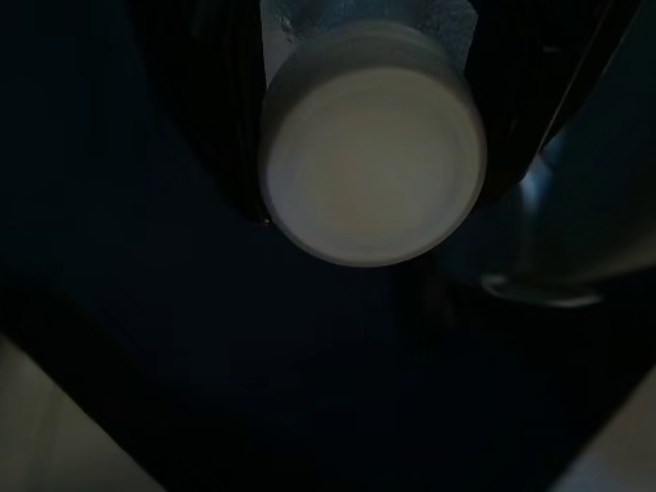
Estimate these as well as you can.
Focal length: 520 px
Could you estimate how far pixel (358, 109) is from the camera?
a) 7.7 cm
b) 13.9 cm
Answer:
a
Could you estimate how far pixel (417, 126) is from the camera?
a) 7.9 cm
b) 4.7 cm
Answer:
a
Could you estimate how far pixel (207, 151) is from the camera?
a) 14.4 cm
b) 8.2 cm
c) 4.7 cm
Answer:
b
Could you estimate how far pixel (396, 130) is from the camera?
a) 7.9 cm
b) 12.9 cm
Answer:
a
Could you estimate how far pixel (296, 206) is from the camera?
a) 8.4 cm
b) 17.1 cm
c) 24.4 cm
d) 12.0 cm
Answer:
a
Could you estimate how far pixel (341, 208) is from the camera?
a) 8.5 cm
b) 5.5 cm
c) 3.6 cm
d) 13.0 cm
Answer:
a
